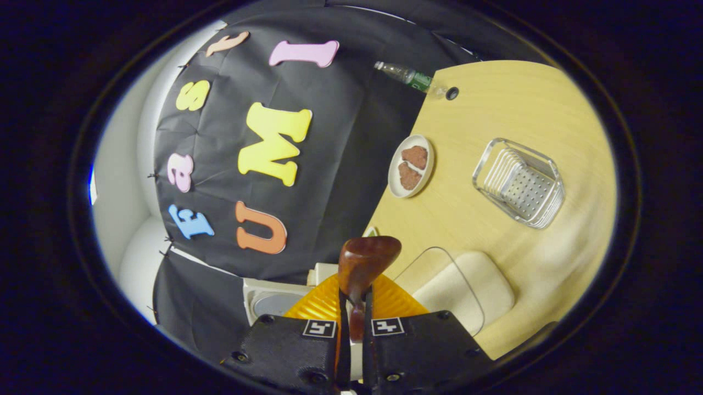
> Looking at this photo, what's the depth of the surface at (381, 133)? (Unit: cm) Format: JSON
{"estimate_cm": 62.2}
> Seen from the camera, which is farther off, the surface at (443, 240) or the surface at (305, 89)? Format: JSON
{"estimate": "surface at (305, 89)"}
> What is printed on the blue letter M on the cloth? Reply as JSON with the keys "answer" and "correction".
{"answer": null, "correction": "The letter M is yellow, not blue, and no print is visible on it."}
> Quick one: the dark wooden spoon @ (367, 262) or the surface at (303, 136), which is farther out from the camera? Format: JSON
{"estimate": "surface at (303, 136)"}
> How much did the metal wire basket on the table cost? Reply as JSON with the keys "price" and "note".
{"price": null, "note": "The photo doesn't show what the basket cost, so I can't tell."}
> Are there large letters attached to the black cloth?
Yes, there are several colourful letters on the black cloth.
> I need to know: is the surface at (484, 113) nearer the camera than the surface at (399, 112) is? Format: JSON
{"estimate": true}
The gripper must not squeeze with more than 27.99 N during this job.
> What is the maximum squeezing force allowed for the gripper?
27.99 N
